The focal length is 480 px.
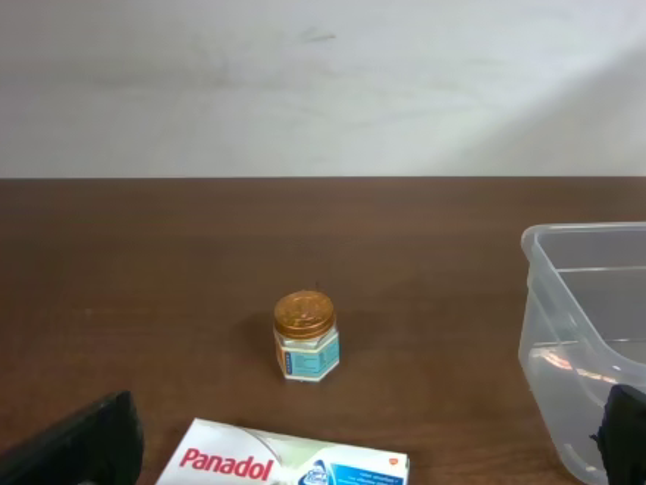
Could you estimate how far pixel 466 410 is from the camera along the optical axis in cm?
29.5

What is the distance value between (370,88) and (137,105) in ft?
0.935

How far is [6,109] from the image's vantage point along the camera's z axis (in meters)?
0.624

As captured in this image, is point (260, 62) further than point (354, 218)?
Yes

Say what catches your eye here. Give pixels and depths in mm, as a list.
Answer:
- jar [304, 337]: 305 mm
- box [294, 472]: 238 mm

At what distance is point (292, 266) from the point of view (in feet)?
1.478

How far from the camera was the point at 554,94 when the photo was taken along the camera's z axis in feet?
1.832

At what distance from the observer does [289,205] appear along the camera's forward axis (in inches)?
22.17

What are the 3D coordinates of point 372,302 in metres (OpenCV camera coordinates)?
(0.042, 0.050, 0.397)

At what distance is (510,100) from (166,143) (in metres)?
0.434

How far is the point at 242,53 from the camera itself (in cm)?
56.7

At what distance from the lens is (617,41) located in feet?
1.713

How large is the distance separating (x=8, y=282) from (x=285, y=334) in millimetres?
292

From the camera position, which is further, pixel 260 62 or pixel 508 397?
pixel 260 62

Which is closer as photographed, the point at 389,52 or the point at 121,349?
the point at 121,349

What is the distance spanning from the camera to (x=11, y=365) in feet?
1.178

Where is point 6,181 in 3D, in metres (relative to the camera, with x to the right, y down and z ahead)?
(-0.403, -0.078, 0.656)

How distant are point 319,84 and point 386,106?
3.38 inches
